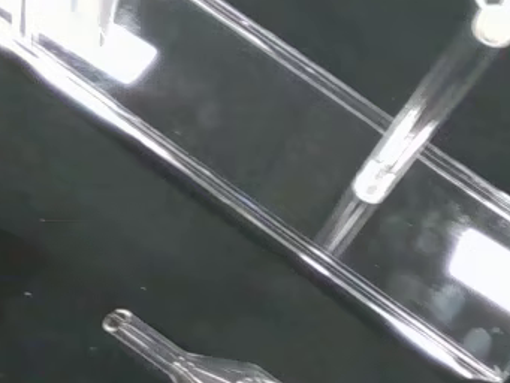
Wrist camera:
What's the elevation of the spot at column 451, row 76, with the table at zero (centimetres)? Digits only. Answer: 10.4
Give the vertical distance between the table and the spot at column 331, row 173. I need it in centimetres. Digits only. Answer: 0.0
